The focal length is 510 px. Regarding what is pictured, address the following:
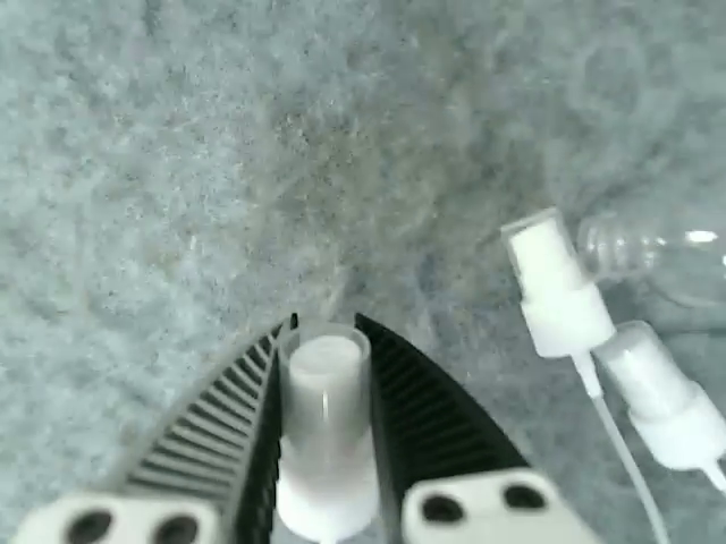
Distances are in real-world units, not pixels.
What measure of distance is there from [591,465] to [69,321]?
0.560 feet

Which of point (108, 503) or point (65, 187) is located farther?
point (65, 187)

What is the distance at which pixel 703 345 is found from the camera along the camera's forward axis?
152 mm

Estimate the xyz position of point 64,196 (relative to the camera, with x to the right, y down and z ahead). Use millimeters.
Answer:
(-91, -24, 158)

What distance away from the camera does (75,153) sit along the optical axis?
0.510ft

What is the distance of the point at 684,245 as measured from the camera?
14.8 cm

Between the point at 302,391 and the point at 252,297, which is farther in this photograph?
the point at 252,297

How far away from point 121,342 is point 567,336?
0.442ft

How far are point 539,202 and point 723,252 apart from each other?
0.055 metres

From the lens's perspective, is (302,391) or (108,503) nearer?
(108,503)

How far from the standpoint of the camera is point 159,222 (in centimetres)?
15.7

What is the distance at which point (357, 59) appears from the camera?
0.146 m

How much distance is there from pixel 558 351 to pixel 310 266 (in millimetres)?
75

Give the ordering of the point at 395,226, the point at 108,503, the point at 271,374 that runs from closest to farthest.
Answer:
the point at 108,503, the point at 271,374, the point at 395,226

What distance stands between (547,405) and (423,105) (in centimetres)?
9.7

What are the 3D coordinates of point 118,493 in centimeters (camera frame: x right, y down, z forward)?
(-3.6, 3.3, 7.7)

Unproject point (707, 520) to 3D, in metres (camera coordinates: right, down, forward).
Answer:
(0.109, 0.078, 0.161)

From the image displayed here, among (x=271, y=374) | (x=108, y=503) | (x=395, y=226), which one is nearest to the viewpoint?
(x=108, y=503)

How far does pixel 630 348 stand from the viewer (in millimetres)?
146

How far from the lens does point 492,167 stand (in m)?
0.148

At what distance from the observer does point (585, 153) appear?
0.478 ft

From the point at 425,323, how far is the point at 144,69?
0.367 ft

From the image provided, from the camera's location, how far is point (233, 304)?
0.523 feet
